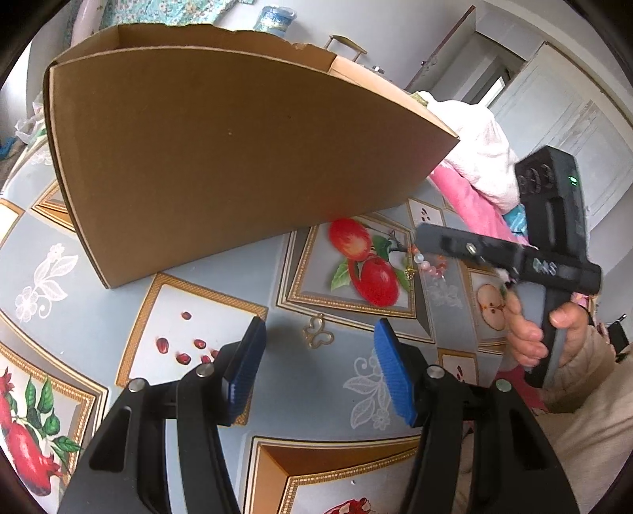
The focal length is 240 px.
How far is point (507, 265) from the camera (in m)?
0.10
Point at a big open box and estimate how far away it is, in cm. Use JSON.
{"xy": [222, 158], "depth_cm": 7.6}
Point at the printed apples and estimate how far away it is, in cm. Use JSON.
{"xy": [366, 261], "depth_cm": 18.6}
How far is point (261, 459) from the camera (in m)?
0.08
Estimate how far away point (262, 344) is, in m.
0.11
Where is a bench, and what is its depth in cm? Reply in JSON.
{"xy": [245, 285], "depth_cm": 13.1}
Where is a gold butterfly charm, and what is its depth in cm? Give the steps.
Position in the image: (317, 336)
Edge pixels: (312, 316), (322, 345)
Size in pixels = √((322 - 312)² + (345 - 316)²) = 31 px
Actual size ≈ 1.8 cm
Distance = focal length · actual size / size in pixels = 240 · 1.8 / 31 = 13.9 cm
